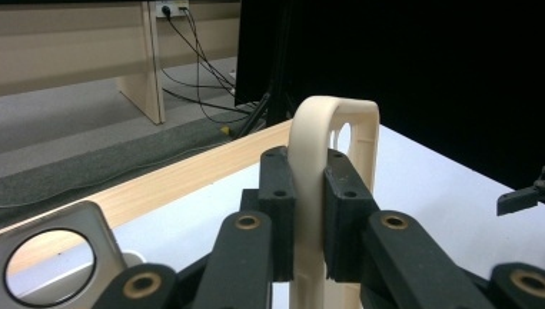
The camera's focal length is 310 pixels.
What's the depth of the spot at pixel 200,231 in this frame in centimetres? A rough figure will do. 39
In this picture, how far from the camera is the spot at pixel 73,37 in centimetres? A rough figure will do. 134
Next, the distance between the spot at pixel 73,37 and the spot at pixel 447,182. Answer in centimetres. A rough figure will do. 153
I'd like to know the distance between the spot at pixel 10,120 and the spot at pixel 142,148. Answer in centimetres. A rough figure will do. 78
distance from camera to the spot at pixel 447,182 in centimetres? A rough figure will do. 52
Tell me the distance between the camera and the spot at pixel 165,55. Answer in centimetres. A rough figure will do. 164
